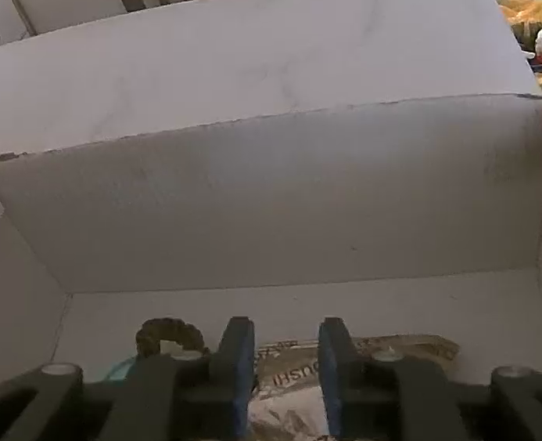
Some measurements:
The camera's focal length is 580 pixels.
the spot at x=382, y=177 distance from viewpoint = 245 mm
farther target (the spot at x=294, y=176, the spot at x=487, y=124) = the spot at x=294, y=176
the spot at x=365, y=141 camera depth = 232 mm
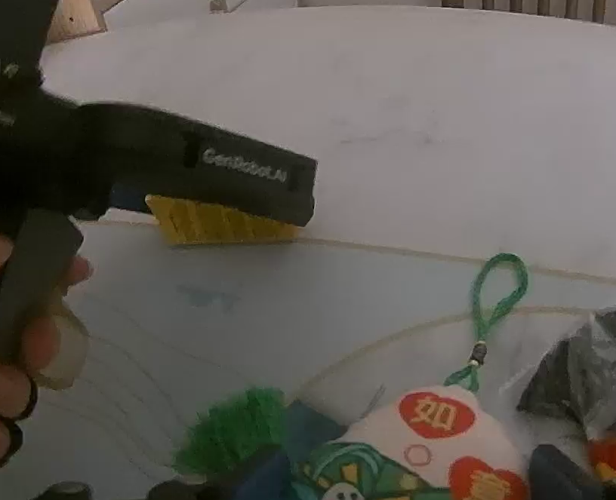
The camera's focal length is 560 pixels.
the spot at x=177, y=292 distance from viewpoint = 269 mm
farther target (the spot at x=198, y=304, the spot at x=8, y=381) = the spot at x=198, y=304
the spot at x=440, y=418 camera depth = 130 mm
